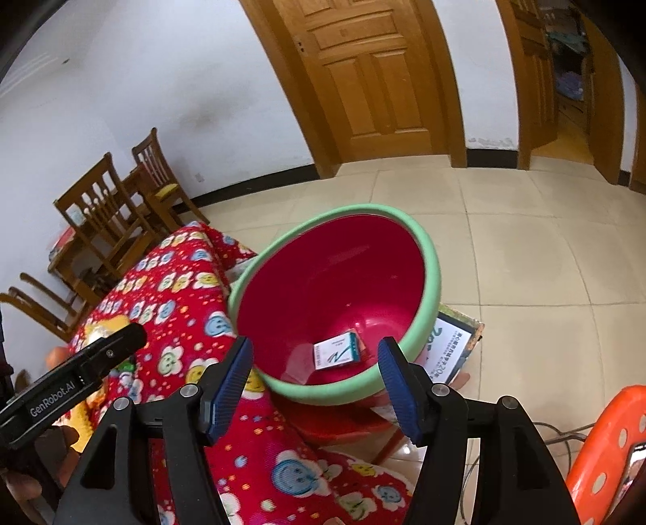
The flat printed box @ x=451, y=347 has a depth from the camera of 384 millimetres.
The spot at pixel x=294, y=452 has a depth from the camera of 134 millimetres.
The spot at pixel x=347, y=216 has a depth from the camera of 325 millimetres.
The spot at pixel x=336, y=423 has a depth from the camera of 252 millimetres.
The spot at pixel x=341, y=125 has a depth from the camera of 1473 millimetres.
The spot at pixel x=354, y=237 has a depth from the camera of 341 millimetres.
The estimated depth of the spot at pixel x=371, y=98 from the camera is 1256 millimetres.
